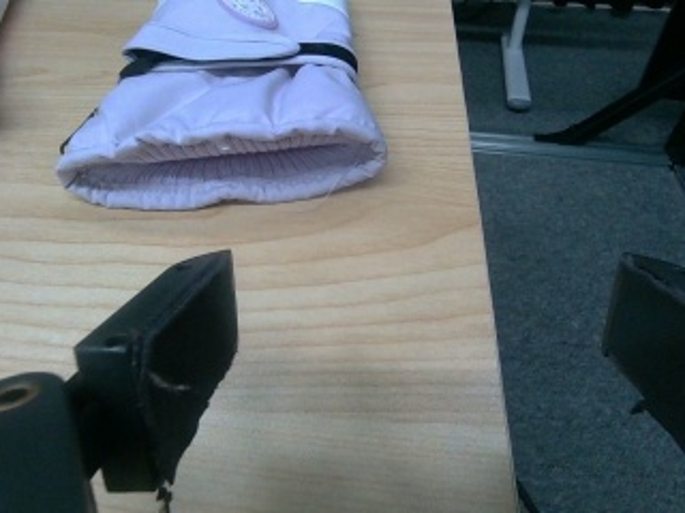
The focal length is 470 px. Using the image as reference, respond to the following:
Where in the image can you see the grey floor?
[606, 266]

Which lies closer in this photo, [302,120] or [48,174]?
[302,120]

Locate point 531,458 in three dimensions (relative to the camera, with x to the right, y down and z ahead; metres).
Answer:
(0.289, 0.309, 0.688)

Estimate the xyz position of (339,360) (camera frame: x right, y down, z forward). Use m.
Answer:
(-0.001, 0.029, 0.133)

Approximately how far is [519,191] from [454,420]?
1.082m

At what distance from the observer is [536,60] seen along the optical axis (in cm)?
156.5

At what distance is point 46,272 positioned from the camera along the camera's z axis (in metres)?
0.162

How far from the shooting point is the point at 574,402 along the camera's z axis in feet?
2.449

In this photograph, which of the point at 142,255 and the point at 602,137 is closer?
the point at 142,255

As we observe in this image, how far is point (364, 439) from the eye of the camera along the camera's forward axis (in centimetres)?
11.7

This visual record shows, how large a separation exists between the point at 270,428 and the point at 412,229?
0.276 ft

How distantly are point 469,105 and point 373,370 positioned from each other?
4.544ft

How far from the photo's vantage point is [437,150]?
0.201 metres

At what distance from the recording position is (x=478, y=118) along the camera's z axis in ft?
4.335

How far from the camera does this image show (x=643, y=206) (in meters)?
1.061

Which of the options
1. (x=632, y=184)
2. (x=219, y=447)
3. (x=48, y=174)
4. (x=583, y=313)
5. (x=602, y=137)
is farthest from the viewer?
(x=602, y=137)

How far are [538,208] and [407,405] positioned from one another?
1052 millimetres

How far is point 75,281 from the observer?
6.25 inches
